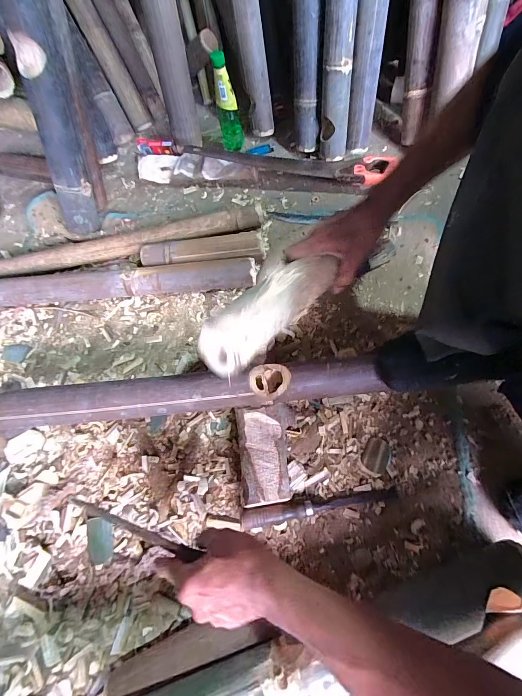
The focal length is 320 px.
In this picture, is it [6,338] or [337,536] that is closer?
[337,536]

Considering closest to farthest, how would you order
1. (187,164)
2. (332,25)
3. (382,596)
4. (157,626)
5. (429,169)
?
(429,169)
(382,596)
(157,626)
(332,25)
(187,164)

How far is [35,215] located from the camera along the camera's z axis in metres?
0.75

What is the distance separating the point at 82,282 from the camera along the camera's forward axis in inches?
25.43

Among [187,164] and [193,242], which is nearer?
[193,242]

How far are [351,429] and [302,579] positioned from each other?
262mm

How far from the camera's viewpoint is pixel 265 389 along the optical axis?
0.52 metres

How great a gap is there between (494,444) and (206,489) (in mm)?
469

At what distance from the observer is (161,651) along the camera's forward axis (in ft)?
1.47

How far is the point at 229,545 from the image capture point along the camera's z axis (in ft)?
1.25

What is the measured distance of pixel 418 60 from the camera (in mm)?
628

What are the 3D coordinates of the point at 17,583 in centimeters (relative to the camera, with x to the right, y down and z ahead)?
(-34.8, 33.4, 51.9)

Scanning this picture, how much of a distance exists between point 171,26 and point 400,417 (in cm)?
98.5

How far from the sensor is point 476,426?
0.54 m

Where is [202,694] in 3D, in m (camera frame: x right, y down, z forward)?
(-0.060, 0.362, 0.382)

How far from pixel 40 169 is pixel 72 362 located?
0.54 metres

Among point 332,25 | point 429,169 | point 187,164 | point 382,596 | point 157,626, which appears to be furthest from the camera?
point 187,164

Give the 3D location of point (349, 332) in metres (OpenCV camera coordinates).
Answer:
(0.171, -0.033, 0.612)

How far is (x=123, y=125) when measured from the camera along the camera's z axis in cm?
84.5

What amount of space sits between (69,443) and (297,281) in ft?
1.60

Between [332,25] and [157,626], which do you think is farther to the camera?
[332,25]

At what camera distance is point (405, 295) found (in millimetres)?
628

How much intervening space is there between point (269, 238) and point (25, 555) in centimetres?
68.8
